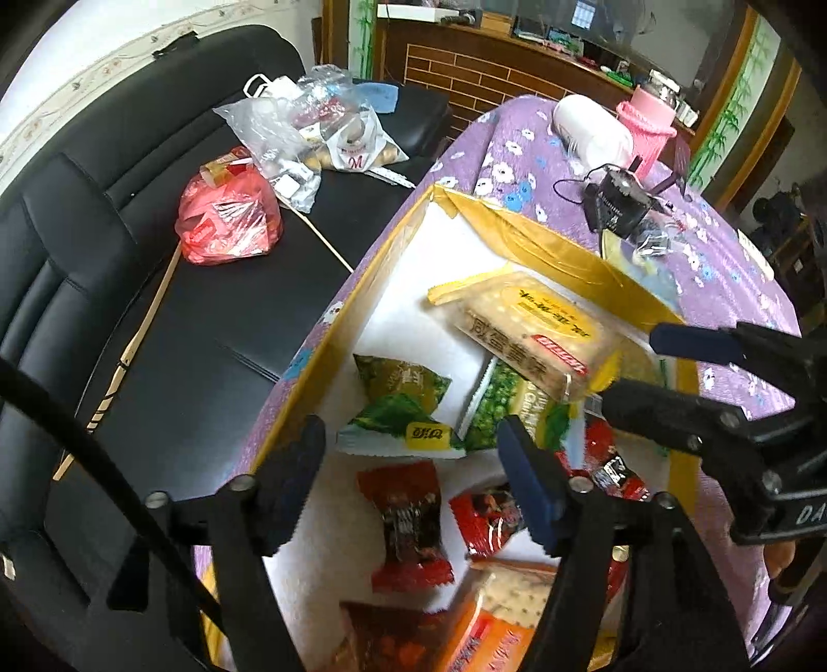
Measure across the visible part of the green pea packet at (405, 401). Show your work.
Physical size: about 4.0 cm
Opposite edges: (400, 456), (409, 362)
Size in pixels = sqrt((409 - 400)^2 + (456 - 362)^2) = 94 px
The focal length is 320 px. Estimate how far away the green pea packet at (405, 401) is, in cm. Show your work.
Depth = focal length * physical size / size in pixels = 320 * 4.0 / 94 = 13.6 cm
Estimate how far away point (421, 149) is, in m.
0.848
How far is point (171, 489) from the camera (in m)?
0.402
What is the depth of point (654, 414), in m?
0.078
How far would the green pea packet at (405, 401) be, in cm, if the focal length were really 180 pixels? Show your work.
Depth = focal length * physical size / size in pixels = 180 * 4.0 / 94 = 7.7 cm
